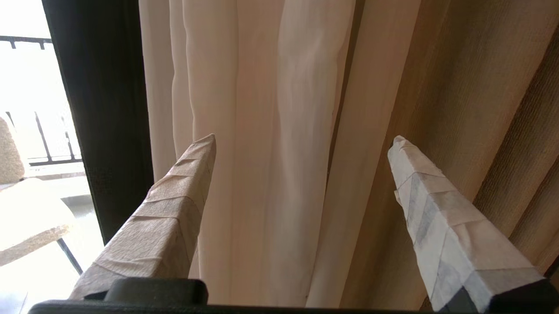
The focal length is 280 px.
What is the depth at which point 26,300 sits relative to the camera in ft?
4.285
